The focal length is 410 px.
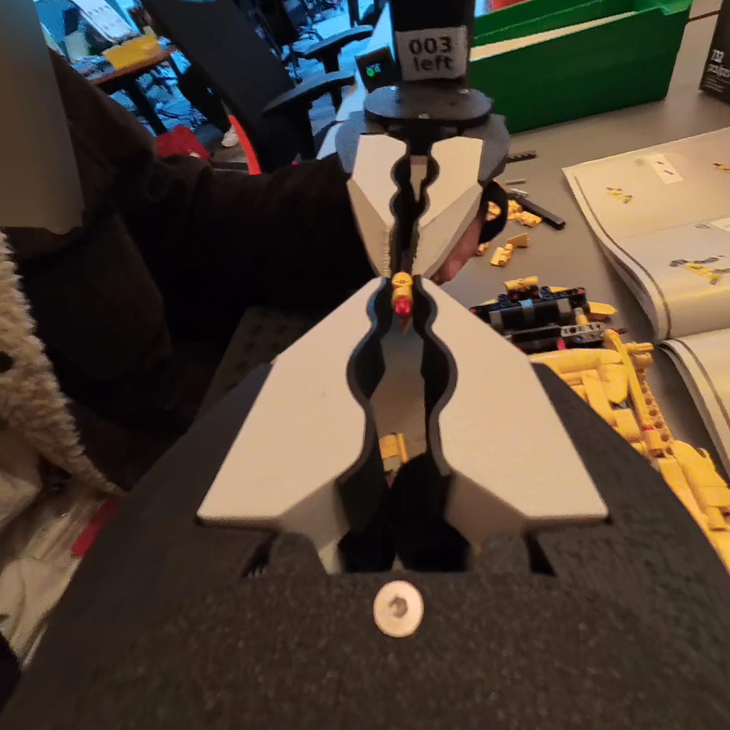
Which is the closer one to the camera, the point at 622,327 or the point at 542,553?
the point at 542,553

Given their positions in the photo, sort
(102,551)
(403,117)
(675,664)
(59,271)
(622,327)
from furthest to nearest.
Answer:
(59,271) → (622,327) → (403,117) → (102,551) → (675,664)

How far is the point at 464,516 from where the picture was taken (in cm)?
7.2

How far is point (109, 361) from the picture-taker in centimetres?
33.8

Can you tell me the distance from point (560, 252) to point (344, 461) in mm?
347

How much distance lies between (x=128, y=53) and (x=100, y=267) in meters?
3.519

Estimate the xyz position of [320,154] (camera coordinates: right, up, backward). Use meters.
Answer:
(-0.074, 0.371, -0.693)

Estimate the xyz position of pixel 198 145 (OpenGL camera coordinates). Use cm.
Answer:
(-118.3, 160.9, -295.9)

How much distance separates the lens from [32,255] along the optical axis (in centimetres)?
28.3

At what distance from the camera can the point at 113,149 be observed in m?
0.322

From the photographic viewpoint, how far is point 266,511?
69 mm

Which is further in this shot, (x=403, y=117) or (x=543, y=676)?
(x=403, y=117)

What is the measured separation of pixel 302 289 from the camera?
380mm

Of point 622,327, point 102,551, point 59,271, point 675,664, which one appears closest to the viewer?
point 675,664

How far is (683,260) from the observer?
257mm

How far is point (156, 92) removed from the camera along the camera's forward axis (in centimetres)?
407.4

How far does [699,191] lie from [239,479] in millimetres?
443

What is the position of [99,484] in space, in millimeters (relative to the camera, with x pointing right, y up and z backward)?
(-195, -86, -339)

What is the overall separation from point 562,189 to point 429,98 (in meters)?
0.255

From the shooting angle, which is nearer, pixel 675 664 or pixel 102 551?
pixel 675 664

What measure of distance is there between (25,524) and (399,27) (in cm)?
40.4

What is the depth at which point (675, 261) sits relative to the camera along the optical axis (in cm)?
25.9

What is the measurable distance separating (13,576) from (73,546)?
32 mm
